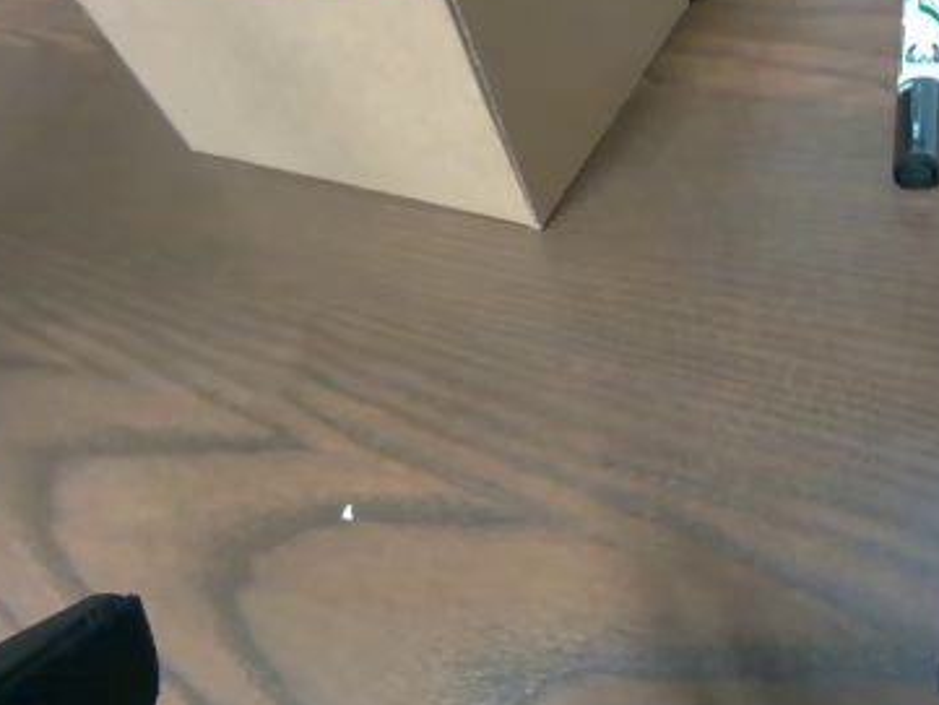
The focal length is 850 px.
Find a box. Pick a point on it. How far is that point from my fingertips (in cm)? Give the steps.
Where the fingertips would meet: at (536, 655), depth ≈ 9.5 cm
Box: at (427, 87), depth ≈ 26.0 cm
Forward = object depth - fingertip depth = 26.0 - 9.5 = 16.5 cm
Right of the fingertips ≈ -3.4 cm
Down from the fingertips ≈ -11.4 cm
Total distance = √(forward² + right² + down²) = √(16.5² + (-3.4)² + (-11.4)²) = 20.3 cm
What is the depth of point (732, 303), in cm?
25.8
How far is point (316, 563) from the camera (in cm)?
24.3
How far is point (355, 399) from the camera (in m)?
0.276
